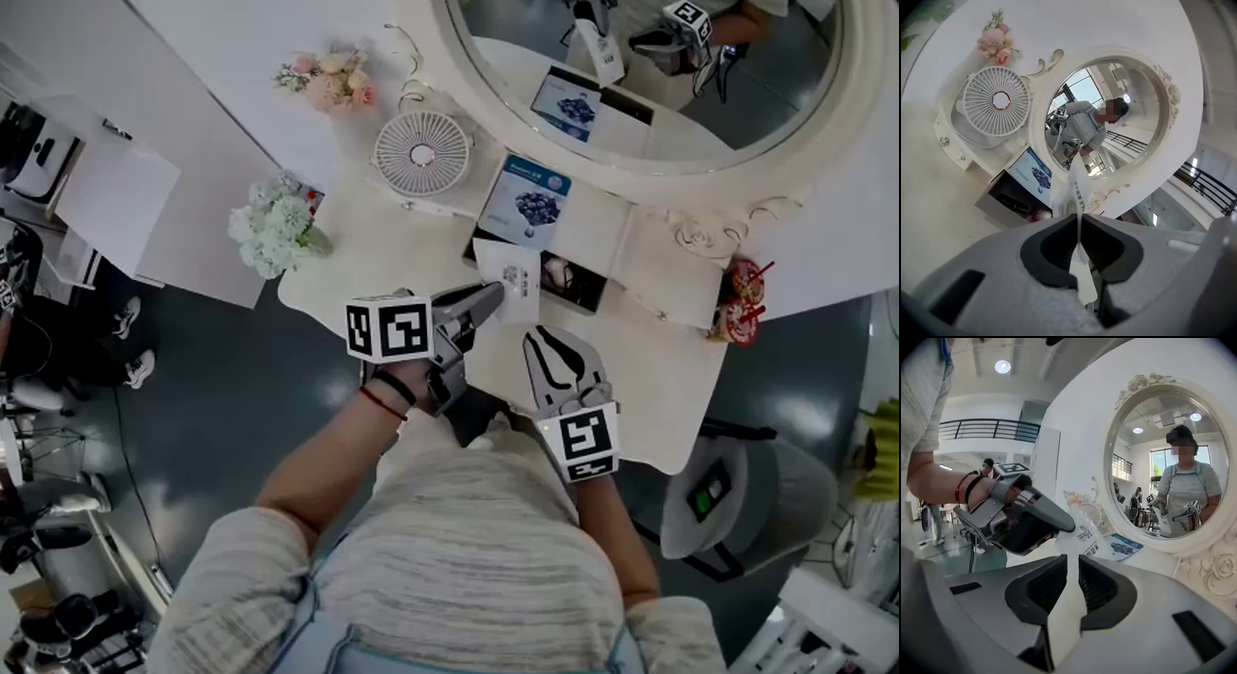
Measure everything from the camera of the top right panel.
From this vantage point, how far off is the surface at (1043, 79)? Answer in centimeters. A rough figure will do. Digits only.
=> 22
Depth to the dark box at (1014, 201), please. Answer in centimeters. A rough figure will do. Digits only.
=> 20
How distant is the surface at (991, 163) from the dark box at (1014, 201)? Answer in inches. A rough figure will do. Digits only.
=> 5
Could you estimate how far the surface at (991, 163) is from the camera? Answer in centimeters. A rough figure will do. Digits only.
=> 22
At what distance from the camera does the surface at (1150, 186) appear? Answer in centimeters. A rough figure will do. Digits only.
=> 56
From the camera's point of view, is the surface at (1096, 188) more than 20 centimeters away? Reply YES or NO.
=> YES.
